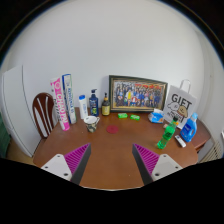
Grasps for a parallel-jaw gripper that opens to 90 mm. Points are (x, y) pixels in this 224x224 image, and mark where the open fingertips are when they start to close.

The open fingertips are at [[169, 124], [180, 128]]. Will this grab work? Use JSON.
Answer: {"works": false, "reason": "misses"}

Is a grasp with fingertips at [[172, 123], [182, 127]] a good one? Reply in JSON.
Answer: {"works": false, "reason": "slips"}

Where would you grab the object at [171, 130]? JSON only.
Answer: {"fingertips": [[169, 120], [179, 123]]}

